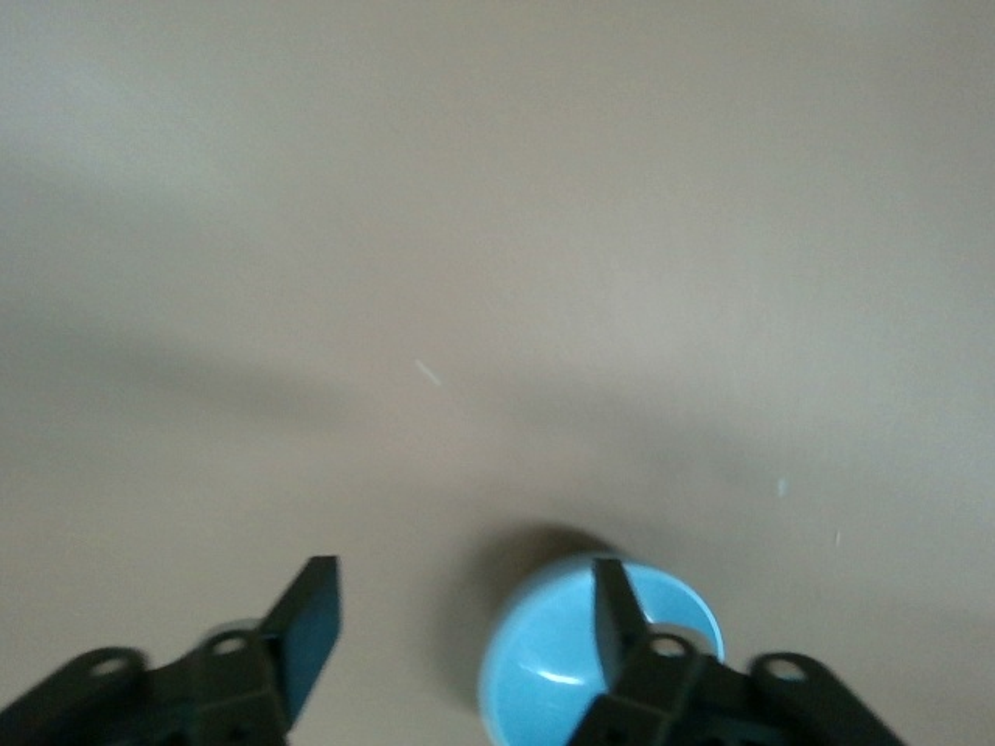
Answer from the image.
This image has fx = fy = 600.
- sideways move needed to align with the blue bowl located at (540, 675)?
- 0.032m right
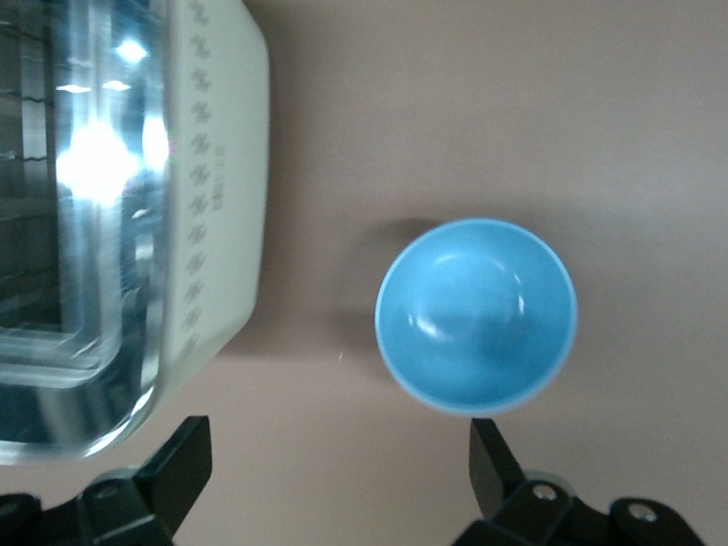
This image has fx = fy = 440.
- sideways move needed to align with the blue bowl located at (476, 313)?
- 0.093m right
